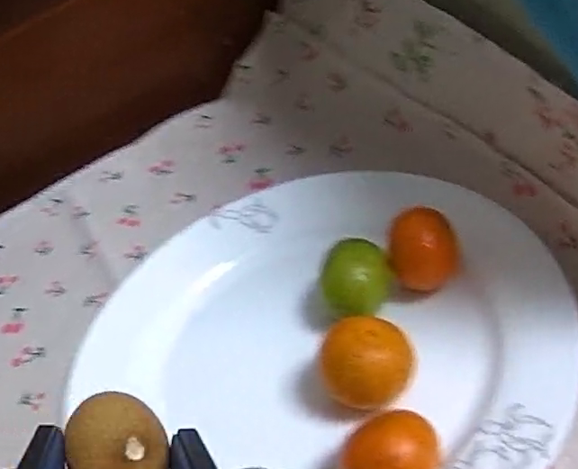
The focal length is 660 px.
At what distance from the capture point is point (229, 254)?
0.317m

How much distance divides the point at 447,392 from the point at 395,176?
0.115 metres

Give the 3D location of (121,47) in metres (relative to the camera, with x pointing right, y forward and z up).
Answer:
(-0.102, 0.407, 0.121)

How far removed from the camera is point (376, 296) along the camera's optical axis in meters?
0.257

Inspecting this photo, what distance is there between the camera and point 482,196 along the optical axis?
289 mm

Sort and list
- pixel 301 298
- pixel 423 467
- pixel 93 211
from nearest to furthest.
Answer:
1. pixel 423 467
2. pixel 301 298
3. pixel 93 211

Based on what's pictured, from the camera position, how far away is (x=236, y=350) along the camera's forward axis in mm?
278

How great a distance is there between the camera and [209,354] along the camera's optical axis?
0.280m

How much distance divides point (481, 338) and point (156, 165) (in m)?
0.232

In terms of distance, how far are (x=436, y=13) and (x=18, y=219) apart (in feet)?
0.922

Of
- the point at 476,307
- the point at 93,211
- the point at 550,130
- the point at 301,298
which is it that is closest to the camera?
the point at 550,130

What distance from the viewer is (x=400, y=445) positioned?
195mm

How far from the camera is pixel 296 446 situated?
0.236 m

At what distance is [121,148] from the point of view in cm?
44.8

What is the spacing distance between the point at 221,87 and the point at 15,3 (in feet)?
0.482

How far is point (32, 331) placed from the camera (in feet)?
1.068

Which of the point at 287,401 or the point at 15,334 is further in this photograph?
the point at 15,334

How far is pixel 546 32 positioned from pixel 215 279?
0.182m

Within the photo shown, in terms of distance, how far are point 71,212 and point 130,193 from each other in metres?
0.039

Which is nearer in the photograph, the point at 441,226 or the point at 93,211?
the point at 441,226

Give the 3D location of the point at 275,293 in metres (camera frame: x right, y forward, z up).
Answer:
(-0.006, 0.295, -0.026)

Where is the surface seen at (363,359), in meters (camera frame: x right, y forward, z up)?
(0.026, 0.225, -0.042)
